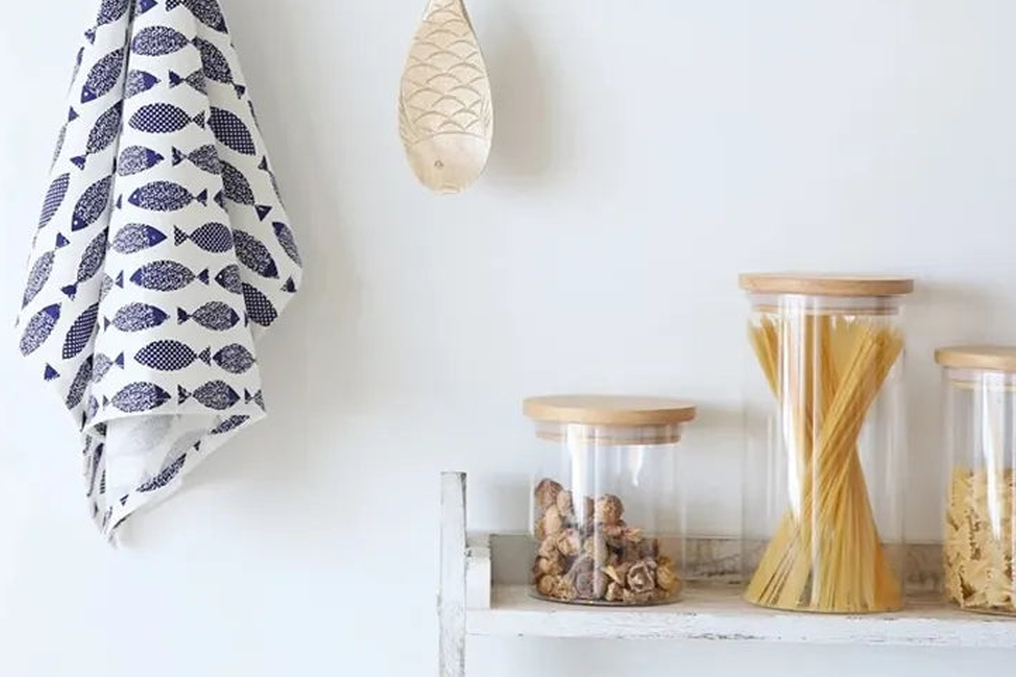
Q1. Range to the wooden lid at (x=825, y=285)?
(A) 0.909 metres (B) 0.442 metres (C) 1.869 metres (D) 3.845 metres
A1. C

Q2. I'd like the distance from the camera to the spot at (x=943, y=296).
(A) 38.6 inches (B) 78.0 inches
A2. B

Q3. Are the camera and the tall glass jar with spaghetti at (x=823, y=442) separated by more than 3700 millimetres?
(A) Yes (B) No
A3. B

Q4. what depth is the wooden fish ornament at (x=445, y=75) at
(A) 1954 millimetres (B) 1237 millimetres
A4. A

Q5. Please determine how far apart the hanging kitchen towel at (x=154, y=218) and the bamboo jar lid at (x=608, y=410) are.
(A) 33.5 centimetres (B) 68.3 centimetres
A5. A

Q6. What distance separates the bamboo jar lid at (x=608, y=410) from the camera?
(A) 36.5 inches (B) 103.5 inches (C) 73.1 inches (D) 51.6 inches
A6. C

